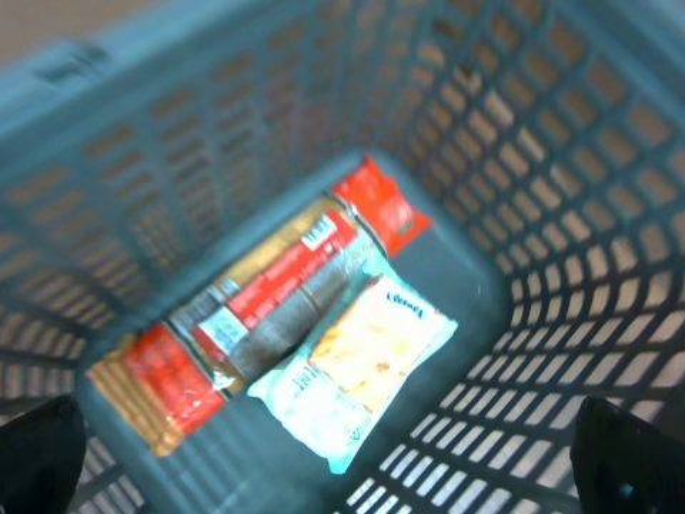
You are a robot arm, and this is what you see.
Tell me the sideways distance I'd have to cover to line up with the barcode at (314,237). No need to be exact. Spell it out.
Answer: Left: six millimetres.
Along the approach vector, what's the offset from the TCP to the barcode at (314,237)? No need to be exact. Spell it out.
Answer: Two hundred ninety-two millimetres.
